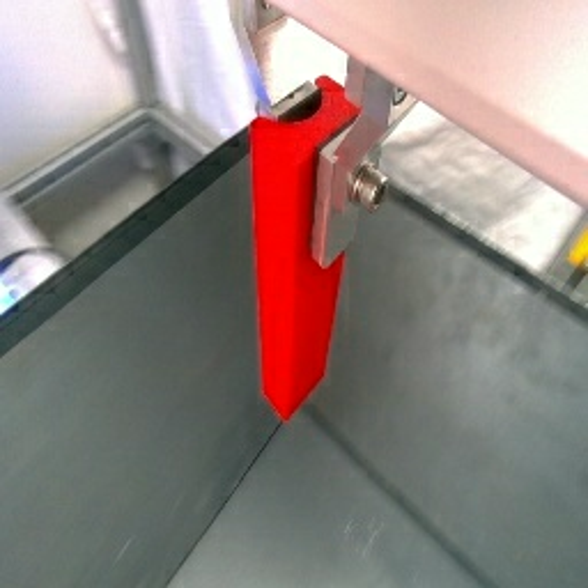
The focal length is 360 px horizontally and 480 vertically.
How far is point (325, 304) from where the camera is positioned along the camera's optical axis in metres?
0.183

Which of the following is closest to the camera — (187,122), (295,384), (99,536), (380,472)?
(295,384)

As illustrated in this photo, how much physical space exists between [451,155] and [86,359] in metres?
0.433

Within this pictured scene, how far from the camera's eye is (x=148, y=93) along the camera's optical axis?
774 mm

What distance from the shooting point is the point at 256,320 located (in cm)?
39.6

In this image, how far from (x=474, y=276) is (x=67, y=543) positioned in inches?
15.92

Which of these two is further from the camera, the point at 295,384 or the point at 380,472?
the point at 380,472

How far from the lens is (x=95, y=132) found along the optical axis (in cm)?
75.3

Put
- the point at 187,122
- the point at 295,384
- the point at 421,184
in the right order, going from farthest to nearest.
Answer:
the point at 187,122
the point at 421,184
the point at 295,384

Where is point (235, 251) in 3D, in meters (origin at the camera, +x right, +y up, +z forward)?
(-0.055, 0.036, 0.383)

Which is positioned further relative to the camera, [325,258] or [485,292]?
[485,292]

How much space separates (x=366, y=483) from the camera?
39.0 centimetres

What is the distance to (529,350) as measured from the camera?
33.1cm

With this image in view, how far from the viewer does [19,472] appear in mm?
272

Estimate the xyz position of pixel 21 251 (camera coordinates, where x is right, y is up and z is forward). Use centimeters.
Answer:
(-36.6, 4.7, 49.2)

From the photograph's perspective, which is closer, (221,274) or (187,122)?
(221,274)

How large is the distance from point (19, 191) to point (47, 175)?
52 mm

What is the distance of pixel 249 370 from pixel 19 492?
0.208m

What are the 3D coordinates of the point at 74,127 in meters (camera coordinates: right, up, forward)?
(-0.441, 0.263, 0.739)

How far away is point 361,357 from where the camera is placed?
399 millimetres

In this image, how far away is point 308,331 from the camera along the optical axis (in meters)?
0.186

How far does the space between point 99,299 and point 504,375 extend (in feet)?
1.221

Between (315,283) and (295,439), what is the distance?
0.909 feet
